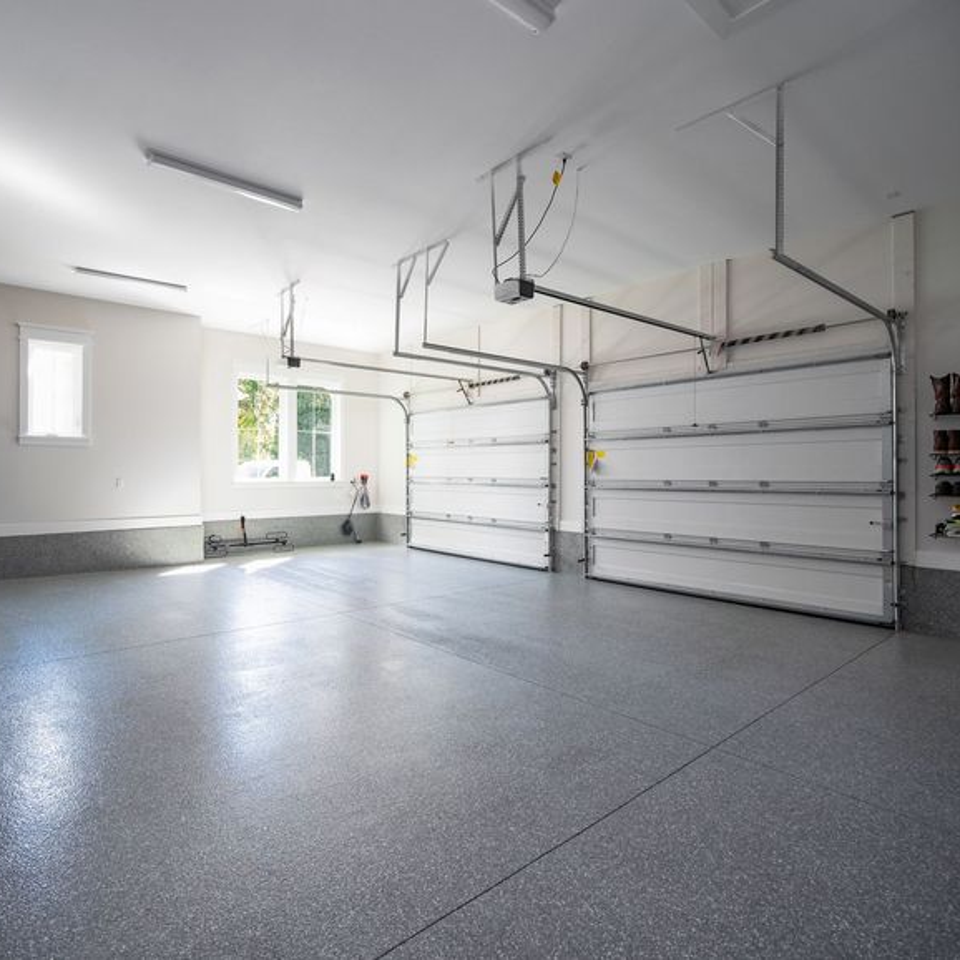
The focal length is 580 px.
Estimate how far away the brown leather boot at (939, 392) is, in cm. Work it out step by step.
Endpoints: (940, 375), (944, 414)
Real span ≈ 29.5 cm
Apparent span = √((944 − 940)² + (414 − 375)²) = 39 px
Distance from the camera = focal length × real span ÷ apparent span = 580 × 29.5 ÷ 39 = 438.7 cm
